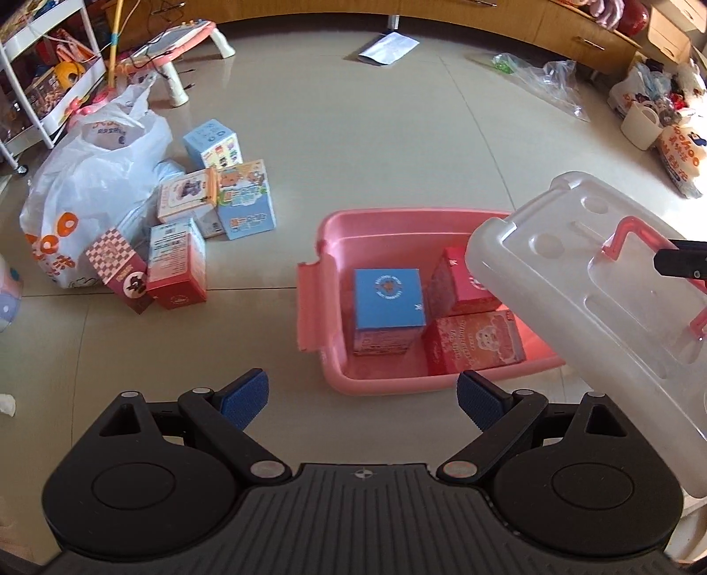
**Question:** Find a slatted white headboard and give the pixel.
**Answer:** not visible

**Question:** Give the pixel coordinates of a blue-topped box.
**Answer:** 388,297

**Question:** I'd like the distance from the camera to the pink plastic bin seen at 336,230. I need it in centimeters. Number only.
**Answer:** 34.7

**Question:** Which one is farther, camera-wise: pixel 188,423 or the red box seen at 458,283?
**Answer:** red box seen at 458,283

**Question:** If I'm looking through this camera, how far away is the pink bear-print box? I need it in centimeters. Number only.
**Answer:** 36.8

